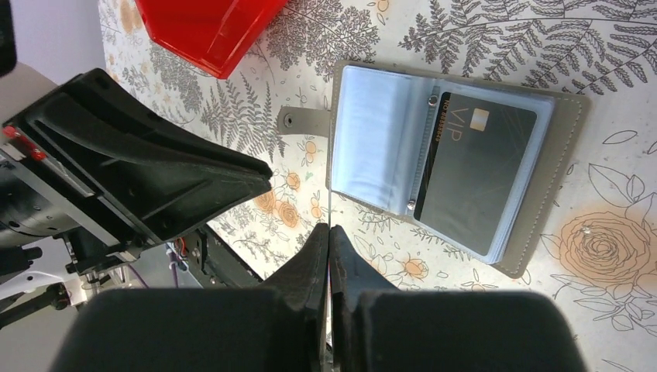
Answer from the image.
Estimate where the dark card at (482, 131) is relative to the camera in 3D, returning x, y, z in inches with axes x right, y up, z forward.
(3.2, 1.3, 7.2)

